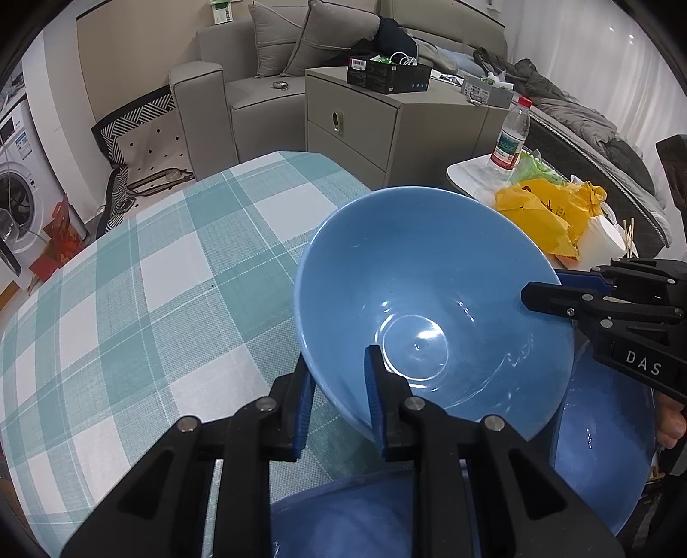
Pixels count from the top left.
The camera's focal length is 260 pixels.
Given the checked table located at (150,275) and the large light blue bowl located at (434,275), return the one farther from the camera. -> the checked table
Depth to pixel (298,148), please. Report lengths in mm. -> 1013 millimetres
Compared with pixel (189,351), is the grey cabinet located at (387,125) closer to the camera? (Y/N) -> N
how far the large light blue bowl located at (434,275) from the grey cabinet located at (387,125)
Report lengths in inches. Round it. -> 18 inches
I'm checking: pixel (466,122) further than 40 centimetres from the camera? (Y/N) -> Y
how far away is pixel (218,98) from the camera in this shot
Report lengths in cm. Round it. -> 66 centimetres
